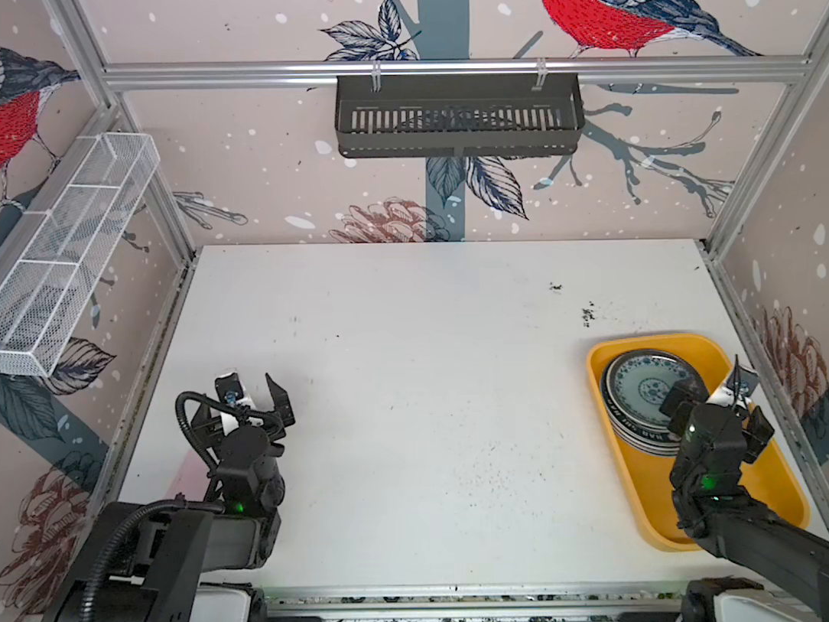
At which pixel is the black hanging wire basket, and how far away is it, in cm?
(378, 116), 95.5 cm
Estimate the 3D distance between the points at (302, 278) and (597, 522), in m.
0.731
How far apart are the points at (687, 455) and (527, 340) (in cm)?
42.6
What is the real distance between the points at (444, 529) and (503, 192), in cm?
67.8
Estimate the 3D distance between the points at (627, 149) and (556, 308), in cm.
34.3
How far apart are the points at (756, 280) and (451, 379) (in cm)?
65.5
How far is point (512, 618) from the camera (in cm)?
78.0
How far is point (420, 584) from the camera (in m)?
0.811
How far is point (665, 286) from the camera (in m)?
1.160
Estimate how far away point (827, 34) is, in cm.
88.3
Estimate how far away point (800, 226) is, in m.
0.983
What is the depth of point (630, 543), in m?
0.837
